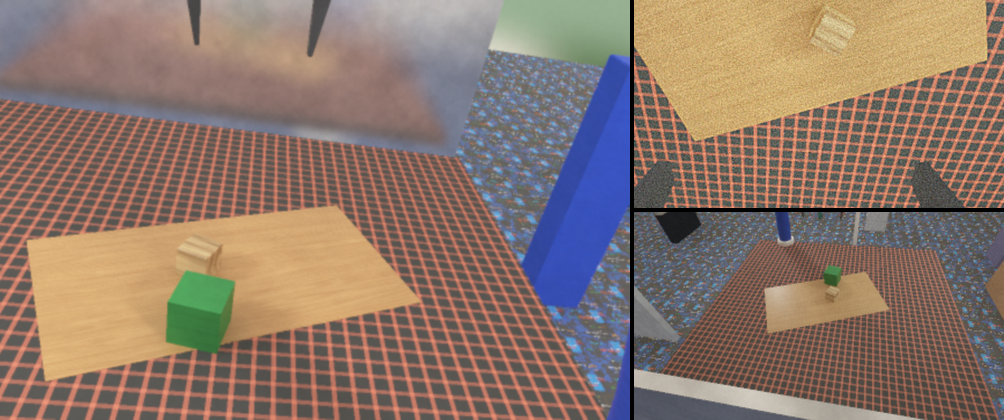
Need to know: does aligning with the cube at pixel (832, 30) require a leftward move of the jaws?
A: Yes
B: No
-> B
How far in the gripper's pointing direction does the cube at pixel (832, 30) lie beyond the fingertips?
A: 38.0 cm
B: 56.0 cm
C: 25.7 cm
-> C
